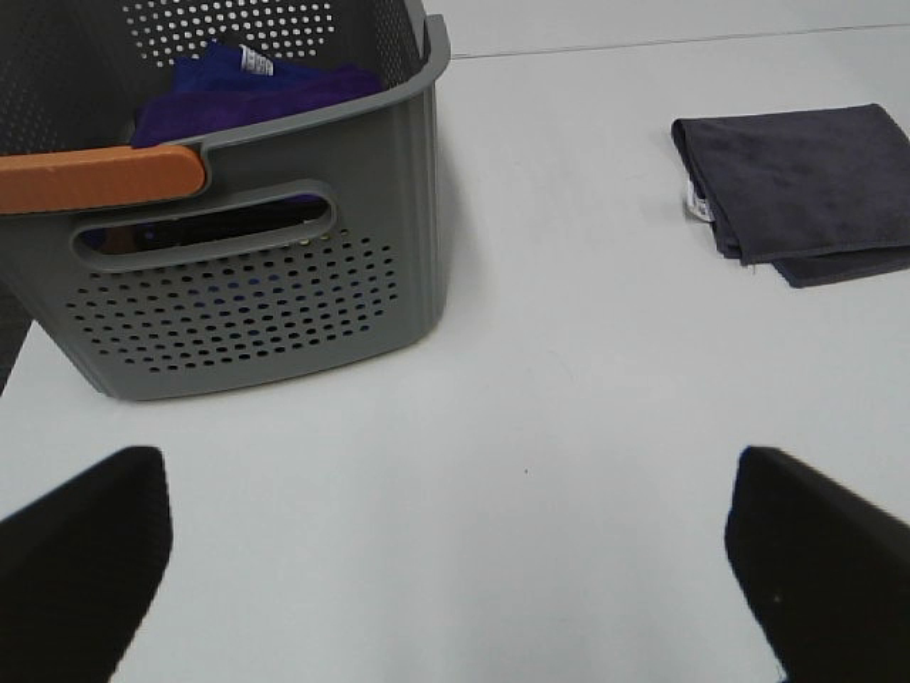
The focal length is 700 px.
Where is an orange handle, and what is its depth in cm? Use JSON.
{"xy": [100, 179], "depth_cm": 26.9}
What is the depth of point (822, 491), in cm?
9.9
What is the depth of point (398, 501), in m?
0.37
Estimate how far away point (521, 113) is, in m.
0.58
